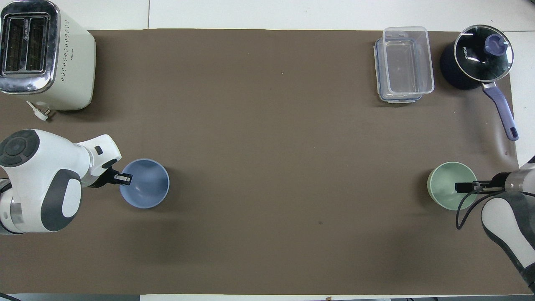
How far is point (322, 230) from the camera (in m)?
0.84
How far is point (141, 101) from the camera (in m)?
0.88
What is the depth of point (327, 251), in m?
0.82
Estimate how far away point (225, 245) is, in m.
0.83
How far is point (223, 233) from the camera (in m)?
0.83
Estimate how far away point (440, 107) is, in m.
0.88
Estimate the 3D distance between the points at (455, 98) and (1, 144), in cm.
110.1
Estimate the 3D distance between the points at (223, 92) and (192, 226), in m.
0.41
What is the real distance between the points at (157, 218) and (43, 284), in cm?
36.4
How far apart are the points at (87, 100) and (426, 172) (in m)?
1.02
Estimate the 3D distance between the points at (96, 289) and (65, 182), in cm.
47.4
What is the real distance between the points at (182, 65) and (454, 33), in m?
0.85
